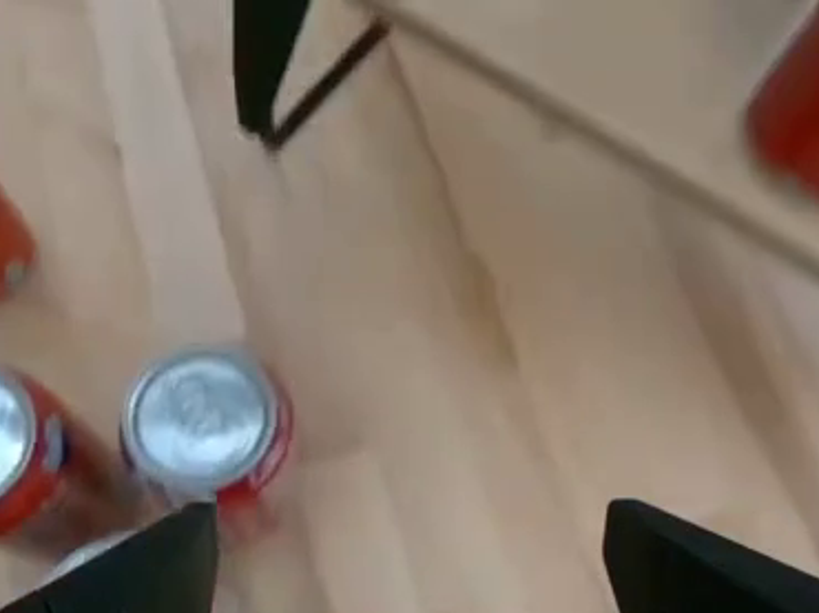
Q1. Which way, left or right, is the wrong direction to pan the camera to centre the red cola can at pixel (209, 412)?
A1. right

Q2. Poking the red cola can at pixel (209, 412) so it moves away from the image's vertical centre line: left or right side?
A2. right

